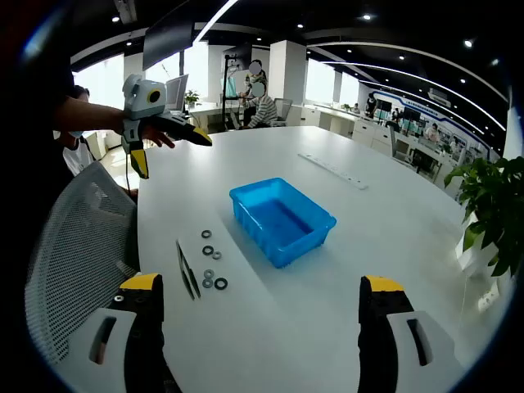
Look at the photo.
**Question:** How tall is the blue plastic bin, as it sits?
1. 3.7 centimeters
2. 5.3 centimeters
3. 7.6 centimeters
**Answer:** 2

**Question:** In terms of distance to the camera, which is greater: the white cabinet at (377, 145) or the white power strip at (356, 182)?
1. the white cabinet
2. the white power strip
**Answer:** 1

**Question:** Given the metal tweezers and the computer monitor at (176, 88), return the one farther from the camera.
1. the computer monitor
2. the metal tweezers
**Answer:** 1

